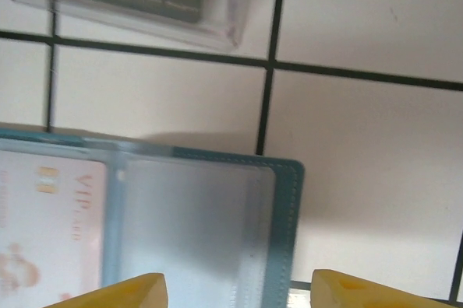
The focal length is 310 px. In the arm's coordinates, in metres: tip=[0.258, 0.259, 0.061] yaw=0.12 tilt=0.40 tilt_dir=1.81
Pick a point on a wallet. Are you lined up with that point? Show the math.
Wallet: pixel (86, 214)
Spot straight below the gripper: (242, 244)
Gap right in the picture ≈ -0.070 m
Gap up in the picture ≈ 0.015 m
Picture right, in the arm's axes = (cos(yaw), sin(yaw)) = (cos(0.12), sin(0.12)) = (0.993, 0.120)
Picture up, in the arm's axes = (-sin(yaw), cos(yaw)) = (-0.120, 0.993)
Move = gap right × picture right + gap up × picture up = -0.070 × (0.993, 0.120) + 0.015 × (-0.120, 0.993) = (-0.071, 0.006) m
Goal = tip + move = (0.258, 0.259) + (-0.071, 0.006) = (0.187, 0.265) m
Distance to move = √((-0.071)² + 0.006²) = 0.071 m
Lined up (within 0.02 m)? 0.071 ≥ 0.02, so no
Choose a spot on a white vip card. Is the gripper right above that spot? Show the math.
White vip card: pixel (48, 201)
Spot straight below the gripper: (242, 244)
Gap right in the picture ≈ -0.088 m
Gap up in the picture ≈ 0.022 m
Picture right, in the arm's axes = (cos(yaw), sin(yaw)) = (cos(0.12), sin(0.12)) = (0.993, 0.120)
Picture up, in the arm's axes = (-sin(yaw), cos(yaw)) = (-0.120, 0.993)
Move = gap right × picture right + gap up × picture up = -0.088 × (0.993, 0.120) + 0.022 × (-0.120, 0.993) = (-0.090, 0.011) m
Goal = tip + move = (0.258, 0.259) + (-0.090, 0.011) = (0.168, 0.270) m
Distance to move = √((-0.090)² + 0.011²) = 0.091 m
Lined up (within 0.02 m)? 0.091 ≥ 0.02, so no
